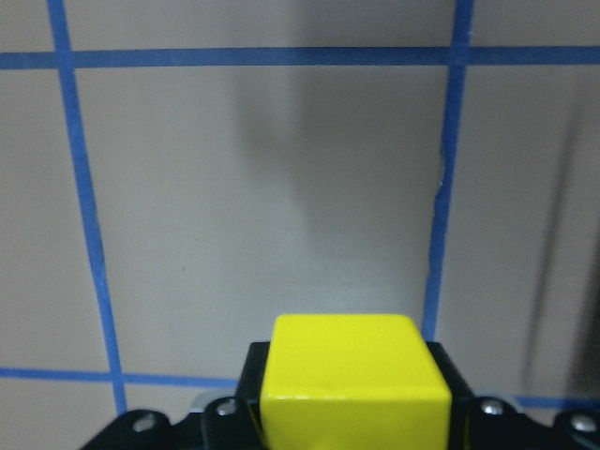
1. Need depth of point 248,282 from the camera. Answer in a sentence.
That's 0.31 m.
2. What distance separates point 557,368 from the camera? Tell me briefly.
0.31 m.
3. From the camera's point of view, how much farther is point 70,262 than point 144,418? Tell me briefly.
Roughly 0.21 m farther from the camera.
4. Tell me the distance between the camera and point 422,352. Tell me briefly.
About 0.13 m from the camera.
